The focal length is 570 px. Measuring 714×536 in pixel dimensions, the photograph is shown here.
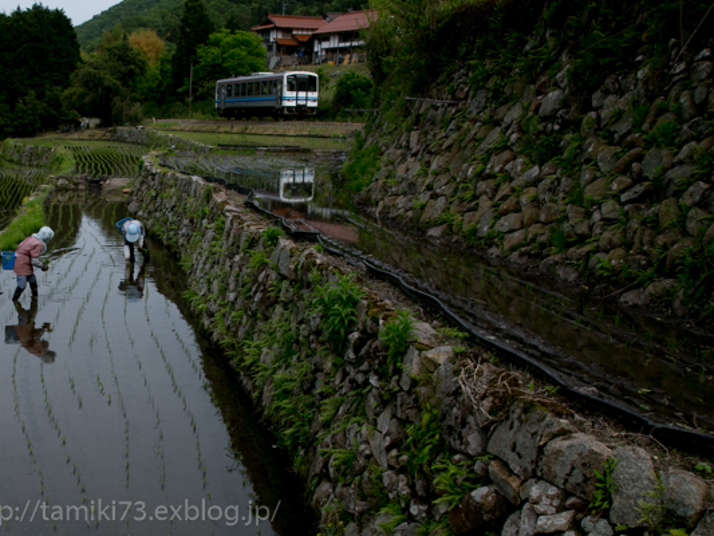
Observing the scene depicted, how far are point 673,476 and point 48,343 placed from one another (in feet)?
32.6

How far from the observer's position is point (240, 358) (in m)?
9.58

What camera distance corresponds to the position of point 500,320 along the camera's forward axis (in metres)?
7.50

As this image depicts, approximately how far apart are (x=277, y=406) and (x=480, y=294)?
11.3 feet

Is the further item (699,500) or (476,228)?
(476,228)

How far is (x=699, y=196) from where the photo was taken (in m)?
7.49

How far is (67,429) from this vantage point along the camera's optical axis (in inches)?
290

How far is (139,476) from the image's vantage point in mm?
6536

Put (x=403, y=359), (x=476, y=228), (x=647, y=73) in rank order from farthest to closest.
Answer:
(x=476, y=228), (x=647, y=73), (x=403, y=359)

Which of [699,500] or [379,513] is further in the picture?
[379,513]

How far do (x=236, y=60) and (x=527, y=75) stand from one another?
56.0 meters

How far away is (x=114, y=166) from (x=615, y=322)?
115 ft

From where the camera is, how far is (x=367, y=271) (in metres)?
8.21

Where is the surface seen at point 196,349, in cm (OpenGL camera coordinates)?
(-293, -148, -1034)

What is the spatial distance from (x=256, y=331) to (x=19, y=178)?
1343 inches

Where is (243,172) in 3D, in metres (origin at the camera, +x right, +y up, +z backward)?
(-4.89, 4.11, -24.35)

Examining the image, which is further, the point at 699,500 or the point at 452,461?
the point at 452,461

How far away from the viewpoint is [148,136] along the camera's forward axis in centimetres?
4788

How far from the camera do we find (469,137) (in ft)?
42.3

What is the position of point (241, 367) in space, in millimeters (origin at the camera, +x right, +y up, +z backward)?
(-1878, -1625, -9246)

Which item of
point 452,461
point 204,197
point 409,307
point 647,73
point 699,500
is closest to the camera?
point 699,500

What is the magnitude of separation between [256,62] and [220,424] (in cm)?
6128

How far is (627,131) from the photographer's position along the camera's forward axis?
29.6ft
